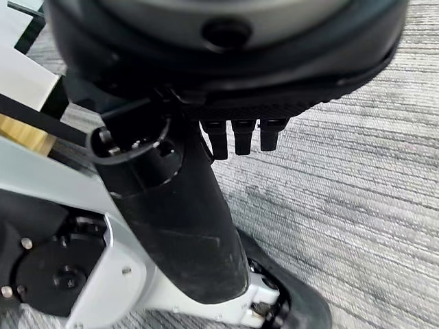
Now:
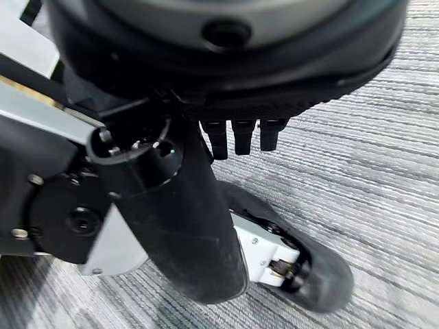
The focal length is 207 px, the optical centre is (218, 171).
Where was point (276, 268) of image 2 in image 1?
[257, 309]
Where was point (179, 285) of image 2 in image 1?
on the gripper
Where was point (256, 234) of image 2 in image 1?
hidden
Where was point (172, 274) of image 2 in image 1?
on the gripper
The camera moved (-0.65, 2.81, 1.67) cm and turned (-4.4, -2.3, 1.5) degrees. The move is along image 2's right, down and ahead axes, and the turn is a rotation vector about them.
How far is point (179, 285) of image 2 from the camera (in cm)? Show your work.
Same point in image 1: it moves with the camera, so can't triangulate
Depth ≈ 10.0 cm
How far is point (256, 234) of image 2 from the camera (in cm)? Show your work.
Same point in image 1: hidden, so can't triangulate
Depth ≈ 17.4 cm
